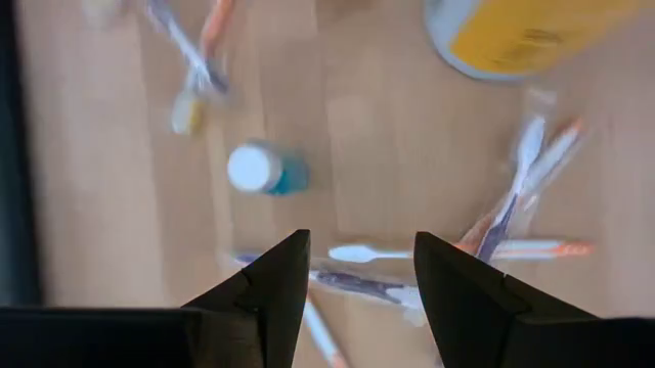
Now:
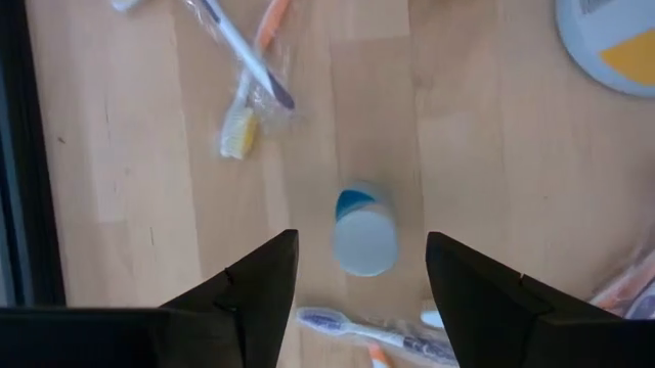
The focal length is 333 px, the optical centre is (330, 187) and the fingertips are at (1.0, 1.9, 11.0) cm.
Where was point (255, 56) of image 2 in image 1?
[199, 55]
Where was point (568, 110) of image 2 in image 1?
[437, 91]
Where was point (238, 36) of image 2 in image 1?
[187, 39]
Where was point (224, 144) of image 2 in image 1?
[175, 123]
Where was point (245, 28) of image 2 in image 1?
[193, 33]
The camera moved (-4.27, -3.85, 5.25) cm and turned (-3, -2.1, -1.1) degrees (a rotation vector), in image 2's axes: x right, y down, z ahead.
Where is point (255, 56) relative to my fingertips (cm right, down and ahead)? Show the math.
Match in image 1: (199, 55)
Lens distortion: small
With the camera's turn undone = (199, 55) rotated by (3, 2.1, 1.1) degrees = (213, 34)
Parallax in x = 213 − 255 = -42 px
Pixels from centre = 213 − 330 = -117 px
Depth = (focal length × move right − pixels from centre × move ahead) ÷ parallax = (333 × (-4.27) − (-117) × 5.25) ÷ (-42) = (-1421.91 − (-614.25)) ÷ (-42) = -807.66 ÷ (-42) = 19.2 cm
Right of the camera = (x − centre x) × depth ÷ focal length = (255 − 330) × 19.2 ÷ 333 = -4.3 cm
Down from the camera = (y − centre y) × depth ÷ focal length = (56 − 187) × 19.2 ÷ 333 = -7.6 cm
Offset = (right, down, depth) − fingertips = (-4.3, -7.6, 19.2) − (1.0, 1.9, 11.0) = (-5.3, -9.5, 8.2) cm
Between the fingers? no
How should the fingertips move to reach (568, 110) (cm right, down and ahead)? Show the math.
Match in image 1: (437, 91)
Lens distortion: small
With the camera's turn undone = (437, 91) rotated by (3, 2.1, 1.1) degrees = (455, 73)
Parallax in x = 455 − 568 = -113 px
Pixels from centre = 455 − 330 = 125 px
Depth = (focal length × move right − pixels from centre × move ahead) ÷ parallax = (333 × (-4.27) − 125 × 5.25) ÷ (-113) = (-1421.91 − 656.25) ÷ (-113) = -2078.16 ÷ (-113) = 18.4 cm
Right of the camera ≈ 13.3 cm
Down from the camera ≈ -4.3 cm
Offset = (right, down, depth) − fingertips = (13.3, -4.3, 18.4) − (1.0, 1.9, 11.0) = (12.3, -6.2, 7.4) cm
Between the fingers? no
